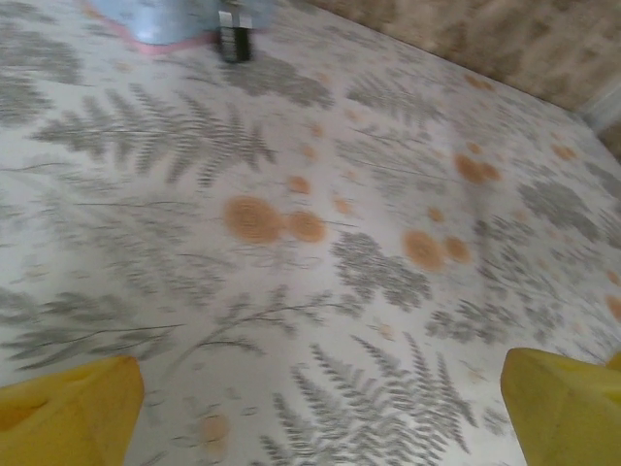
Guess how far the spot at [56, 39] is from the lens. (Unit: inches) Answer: 10.8 inches
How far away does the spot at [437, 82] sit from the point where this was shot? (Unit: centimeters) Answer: 55.0 centimeters
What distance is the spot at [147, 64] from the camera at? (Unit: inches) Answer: 11.8 inches
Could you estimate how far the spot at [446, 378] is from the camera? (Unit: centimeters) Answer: 25.2 centimeters
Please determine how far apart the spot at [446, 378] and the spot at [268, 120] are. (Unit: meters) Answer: 0.245 meters
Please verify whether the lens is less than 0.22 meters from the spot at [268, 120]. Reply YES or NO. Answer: NO
